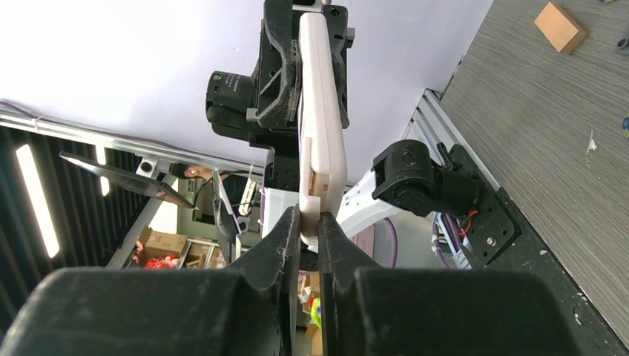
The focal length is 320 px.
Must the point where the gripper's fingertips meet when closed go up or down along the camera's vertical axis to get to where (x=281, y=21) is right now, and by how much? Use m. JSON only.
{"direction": "up", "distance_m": 0.133}

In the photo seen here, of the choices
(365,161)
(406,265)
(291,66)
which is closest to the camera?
(291,66)

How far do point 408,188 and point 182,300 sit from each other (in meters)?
0.387

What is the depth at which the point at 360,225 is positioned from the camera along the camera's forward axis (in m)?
0.501

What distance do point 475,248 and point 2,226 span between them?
3301 millimetres

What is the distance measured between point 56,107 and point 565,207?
93.9 centimetres

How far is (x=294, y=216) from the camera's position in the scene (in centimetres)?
12.9

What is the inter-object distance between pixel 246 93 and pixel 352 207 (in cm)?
23.9

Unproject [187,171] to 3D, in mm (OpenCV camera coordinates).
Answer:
(-319, -18, 792)

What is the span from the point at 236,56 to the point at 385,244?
514mm

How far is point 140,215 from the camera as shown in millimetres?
4173

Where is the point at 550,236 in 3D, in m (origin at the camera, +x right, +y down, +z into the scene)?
(0.243, 0.060, 0.330)

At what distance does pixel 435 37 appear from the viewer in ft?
2.061

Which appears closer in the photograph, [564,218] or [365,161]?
[564,218]

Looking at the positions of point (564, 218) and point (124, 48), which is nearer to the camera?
point (564, 218)

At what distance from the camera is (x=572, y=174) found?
1.051ft

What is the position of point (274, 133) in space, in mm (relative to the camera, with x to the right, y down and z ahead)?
(-48, -53, 368)

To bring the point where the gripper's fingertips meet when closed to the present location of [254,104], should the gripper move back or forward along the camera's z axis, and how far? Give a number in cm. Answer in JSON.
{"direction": "forward", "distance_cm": 17.1}

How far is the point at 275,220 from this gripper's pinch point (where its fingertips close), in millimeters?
342

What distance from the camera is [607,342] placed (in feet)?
0.850

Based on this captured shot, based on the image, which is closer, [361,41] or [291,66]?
[291,66]

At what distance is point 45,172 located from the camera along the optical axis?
271.4cm

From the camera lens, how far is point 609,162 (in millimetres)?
288

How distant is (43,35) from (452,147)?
0.798 m

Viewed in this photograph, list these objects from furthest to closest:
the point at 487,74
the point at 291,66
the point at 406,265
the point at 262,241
the point at 406,265 > the point at 487,74 > the point at 291,66 > the point at 262,241

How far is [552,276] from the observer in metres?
0.317

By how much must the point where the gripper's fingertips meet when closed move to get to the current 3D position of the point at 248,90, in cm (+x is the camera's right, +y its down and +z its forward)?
(-6.5, -10.6, 17.5)
